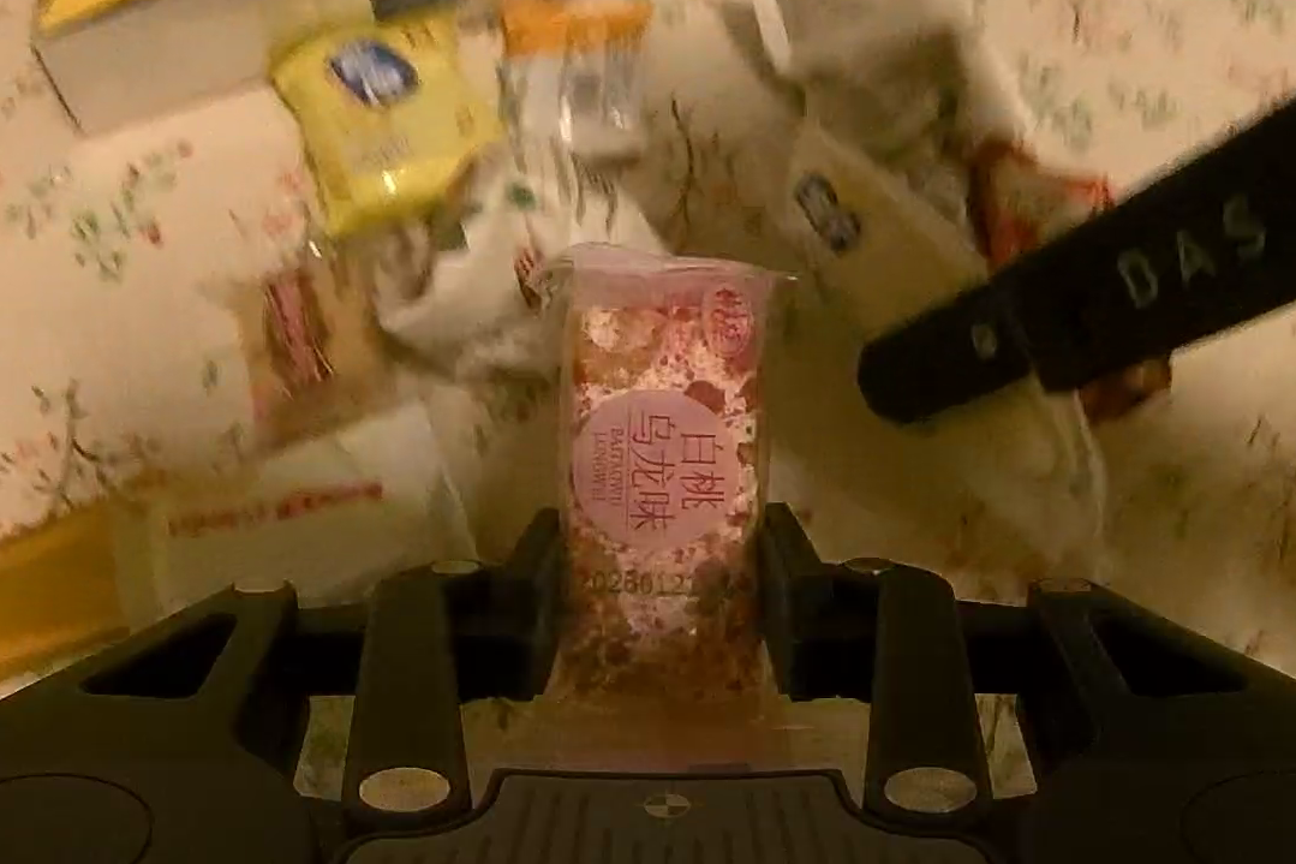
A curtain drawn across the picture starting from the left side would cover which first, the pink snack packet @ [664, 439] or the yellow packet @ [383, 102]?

the yellow packet

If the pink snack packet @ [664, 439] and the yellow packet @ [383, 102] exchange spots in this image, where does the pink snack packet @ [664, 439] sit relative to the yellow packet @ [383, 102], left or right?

left

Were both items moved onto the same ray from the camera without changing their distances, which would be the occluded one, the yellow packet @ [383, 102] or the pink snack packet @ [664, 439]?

the yellow packet

